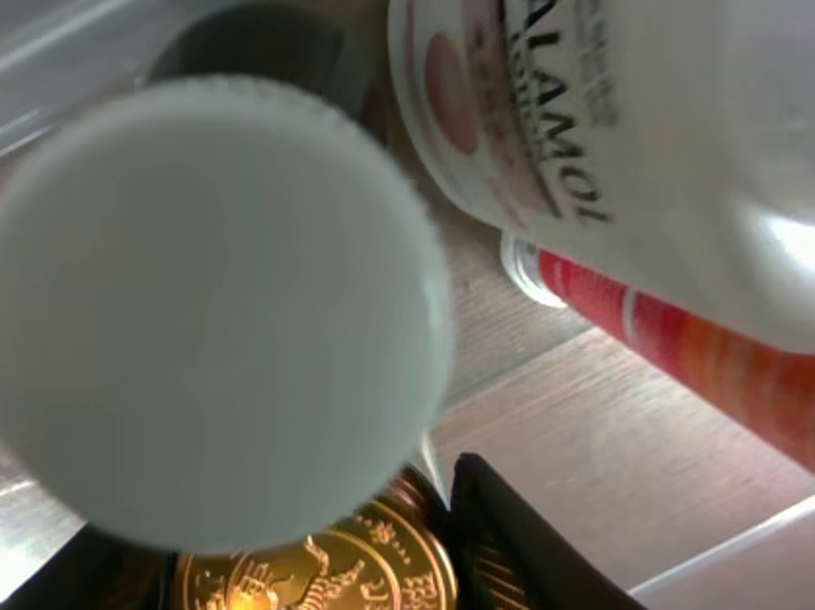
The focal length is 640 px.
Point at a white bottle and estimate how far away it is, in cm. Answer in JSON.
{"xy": [669, 69], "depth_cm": 5.6}
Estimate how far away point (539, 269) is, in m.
0.15
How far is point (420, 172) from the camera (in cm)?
15.4
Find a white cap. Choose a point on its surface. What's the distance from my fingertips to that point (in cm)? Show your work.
Where the fingertips would meet: at (315, 490), depth ≈ 9.5 cm
White cap: at (275, 293), depth ≈ 4.2 cm
Ahead = object depth - fingertip depth = 4.2 - 9.5 = -5.3 cm
Right of the fingertips ≈ -0.2 cm
Down from the fingertips ≈ -3.2 cm
Total distance = sqrt(ahead^2 + right^2 + down^2) = sqrt((-5.3)^2 + (-0.2)^2 + (-3.2)^2) = 6.2 cm
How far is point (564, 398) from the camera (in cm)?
17.7
